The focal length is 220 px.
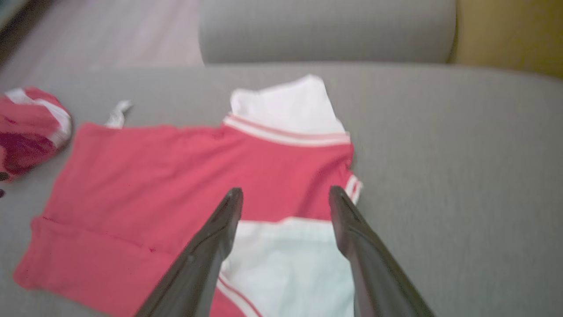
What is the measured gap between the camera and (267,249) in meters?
0.21

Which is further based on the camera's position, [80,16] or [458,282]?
[80,16]

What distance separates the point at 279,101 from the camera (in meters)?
0.30

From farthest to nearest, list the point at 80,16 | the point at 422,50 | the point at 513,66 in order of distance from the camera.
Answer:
1. the point at 80,16
2. the point at 422,50
3. the point at 513,66

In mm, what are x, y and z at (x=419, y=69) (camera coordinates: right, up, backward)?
(194, 151, -301)

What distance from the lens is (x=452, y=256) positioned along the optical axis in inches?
7.89

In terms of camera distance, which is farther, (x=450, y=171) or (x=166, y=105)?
(x=166, y=105)

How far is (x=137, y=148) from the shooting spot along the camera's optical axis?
0.31 metres

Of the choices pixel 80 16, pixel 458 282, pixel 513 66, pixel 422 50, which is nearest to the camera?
pixel 458 282

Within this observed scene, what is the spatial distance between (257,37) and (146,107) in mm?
273

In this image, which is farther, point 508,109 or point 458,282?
point 508,109

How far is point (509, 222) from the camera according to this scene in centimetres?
20.4

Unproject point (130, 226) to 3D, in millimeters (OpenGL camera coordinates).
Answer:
(-186, -63, -263)

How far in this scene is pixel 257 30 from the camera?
45.3 centimetres

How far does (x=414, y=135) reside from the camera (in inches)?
9.92

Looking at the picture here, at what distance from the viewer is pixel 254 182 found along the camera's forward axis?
0.25 metres

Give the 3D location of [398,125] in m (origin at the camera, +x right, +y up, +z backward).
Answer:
(0.141, 0.061, -0.261)

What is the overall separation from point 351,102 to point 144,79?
1.201ft

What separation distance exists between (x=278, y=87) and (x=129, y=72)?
314mm

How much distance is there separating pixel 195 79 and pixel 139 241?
0.862 ft

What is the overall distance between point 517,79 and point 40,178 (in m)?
0.72

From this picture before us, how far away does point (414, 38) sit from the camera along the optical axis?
0.40 meters

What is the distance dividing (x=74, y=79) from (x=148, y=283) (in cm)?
49.7
